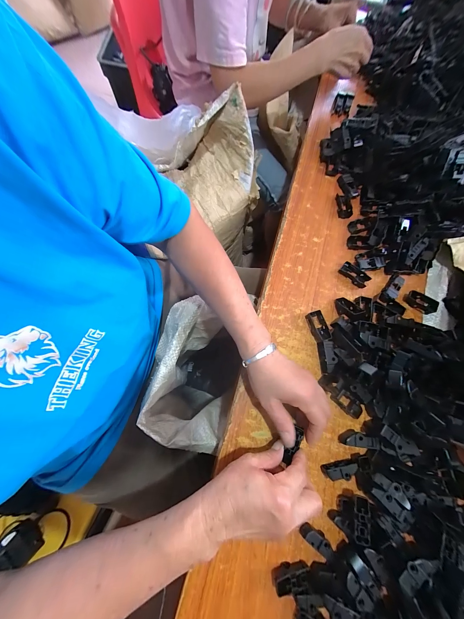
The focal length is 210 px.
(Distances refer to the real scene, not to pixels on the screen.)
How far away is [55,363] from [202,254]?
205 millimetres

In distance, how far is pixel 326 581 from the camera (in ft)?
0.852

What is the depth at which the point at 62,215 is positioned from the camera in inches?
6.41

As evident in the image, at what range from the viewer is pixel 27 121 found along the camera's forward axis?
127mm

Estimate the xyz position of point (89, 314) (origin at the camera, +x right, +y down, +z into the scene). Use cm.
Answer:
(-15.4, 0.6, 22.9)

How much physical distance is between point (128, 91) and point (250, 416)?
126.2cm

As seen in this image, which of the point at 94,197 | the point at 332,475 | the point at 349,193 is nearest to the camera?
the point at 94,197

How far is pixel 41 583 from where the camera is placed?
0.194m

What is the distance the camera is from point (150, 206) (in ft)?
0.752

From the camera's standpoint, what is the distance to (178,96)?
1.923 ft

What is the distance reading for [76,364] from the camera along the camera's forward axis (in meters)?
0.236

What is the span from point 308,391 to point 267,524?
5.28 inches

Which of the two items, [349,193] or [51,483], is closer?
[51,483]

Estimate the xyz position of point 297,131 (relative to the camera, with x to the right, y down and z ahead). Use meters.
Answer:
(0.175, -0.478, 0.569)

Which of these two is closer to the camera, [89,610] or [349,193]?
[89,610]

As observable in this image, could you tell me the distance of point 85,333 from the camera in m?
0.233

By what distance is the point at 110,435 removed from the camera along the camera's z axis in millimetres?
349

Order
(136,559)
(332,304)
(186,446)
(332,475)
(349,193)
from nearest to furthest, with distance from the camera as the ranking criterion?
1. (136,559)
2. (332,475)
3. (186,446)
4. (332,304)
5. (349,193)

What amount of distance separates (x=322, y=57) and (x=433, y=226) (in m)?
0.415

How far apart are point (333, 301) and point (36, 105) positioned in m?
0.406

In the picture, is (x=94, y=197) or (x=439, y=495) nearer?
(x=94, y=197)

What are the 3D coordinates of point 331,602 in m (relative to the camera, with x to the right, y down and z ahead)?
(0.112, 0.330, 0.238)

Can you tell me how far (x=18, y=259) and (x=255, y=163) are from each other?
18.54 inches
